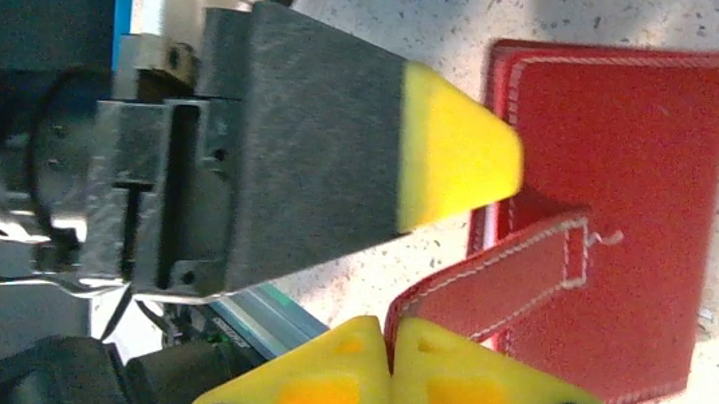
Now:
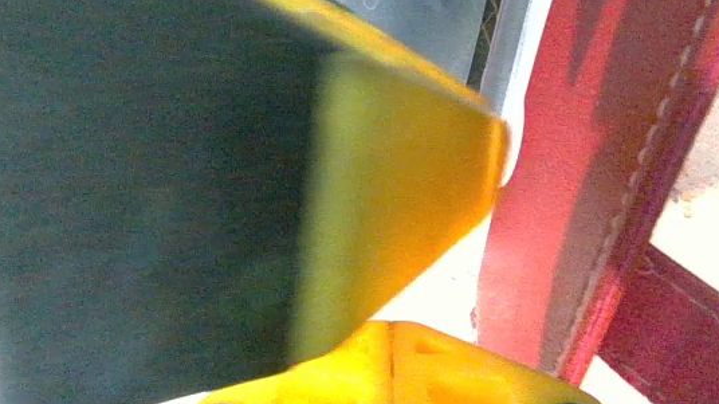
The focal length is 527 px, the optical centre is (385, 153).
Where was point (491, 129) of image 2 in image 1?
moved
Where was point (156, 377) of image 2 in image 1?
out of view
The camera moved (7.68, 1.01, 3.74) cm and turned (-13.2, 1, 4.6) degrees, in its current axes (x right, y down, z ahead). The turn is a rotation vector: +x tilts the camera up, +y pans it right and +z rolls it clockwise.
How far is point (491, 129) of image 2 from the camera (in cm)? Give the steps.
Match in image 1: it moved, so can't triangulate
Depth: about 7.4 cm
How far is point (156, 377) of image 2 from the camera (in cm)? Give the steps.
Match in image 1: out of view, so can't triangulate
Depth: about 5.7 cm
